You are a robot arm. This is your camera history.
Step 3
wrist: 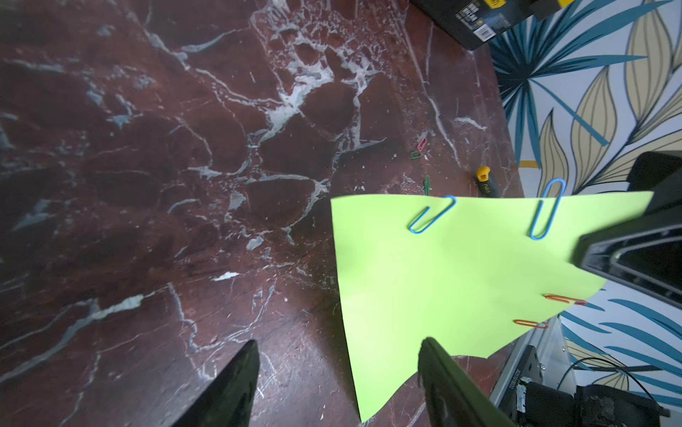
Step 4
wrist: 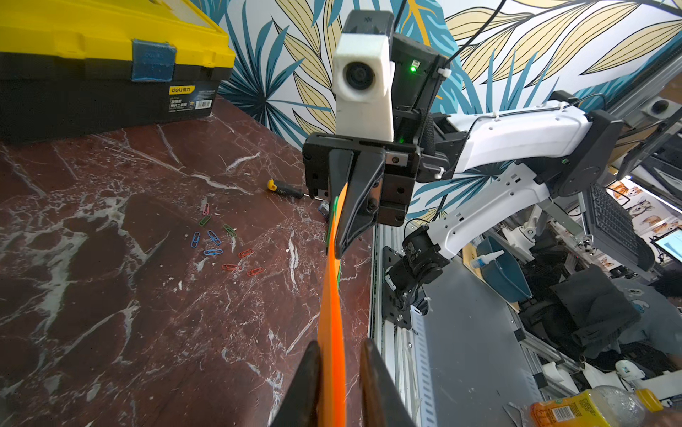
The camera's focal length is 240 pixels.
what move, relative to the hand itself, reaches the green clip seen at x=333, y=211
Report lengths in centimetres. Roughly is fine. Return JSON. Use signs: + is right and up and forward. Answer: {"right_cm": 0, "up_cm": 1, "forward_cm": 9}
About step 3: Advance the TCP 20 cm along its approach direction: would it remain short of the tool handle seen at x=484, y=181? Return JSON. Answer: {"result": true}
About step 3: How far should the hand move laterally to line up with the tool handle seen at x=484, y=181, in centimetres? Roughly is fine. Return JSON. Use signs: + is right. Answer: {"right_cm": 24}
